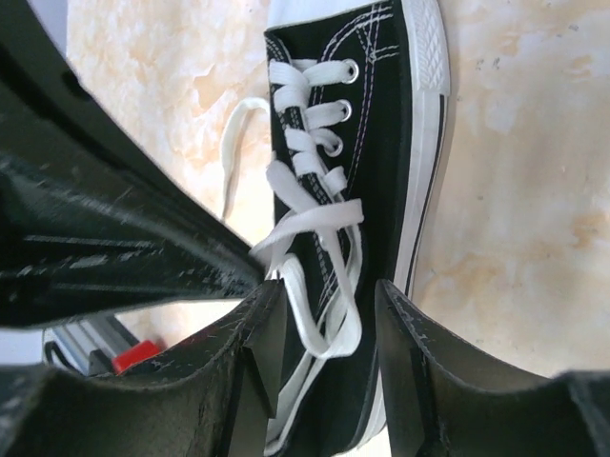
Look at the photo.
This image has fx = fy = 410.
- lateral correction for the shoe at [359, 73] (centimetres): 1.3 right
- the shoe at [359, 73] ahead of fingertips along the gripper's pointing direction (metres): 0.079
